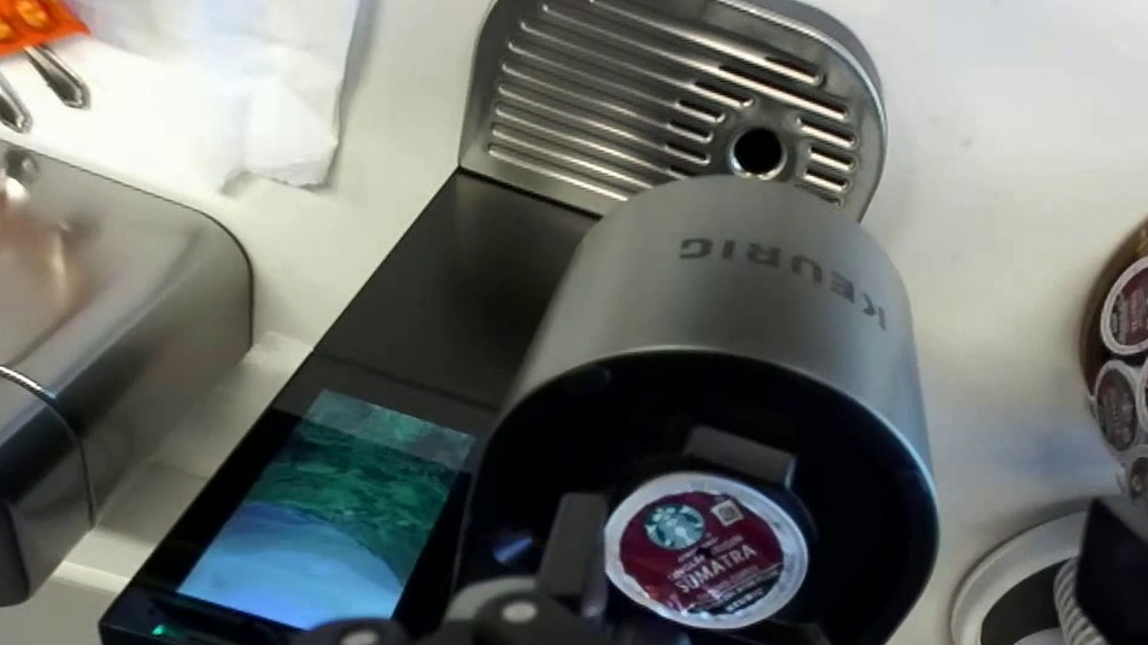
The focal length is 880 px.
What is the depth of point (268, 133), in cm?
47.9
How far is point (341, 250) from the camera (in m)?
0.529
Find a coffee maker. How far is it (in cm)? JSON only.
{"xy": [727, 289], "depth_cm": 21.0}
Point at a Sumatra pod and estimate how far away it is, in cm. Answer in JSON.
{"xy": [707, 567], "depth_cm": 22.4}
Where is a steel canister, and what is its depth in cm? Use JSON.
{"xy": [101, 277], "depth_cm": 46.6}
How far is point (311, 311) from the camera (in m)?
0.561
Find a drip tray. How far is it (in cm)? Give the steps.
Pixel: (607, 101)
Opposite edges: (467, 106), (883, 108)
Apparent size = √((883 − 467)² + (108 − 106)²) = 416 px
Real size ≈ 19.5 cm
Distance from the camera = focal length × real size / apparent size = 880 × 19.5 / 416 = 41.2 cm
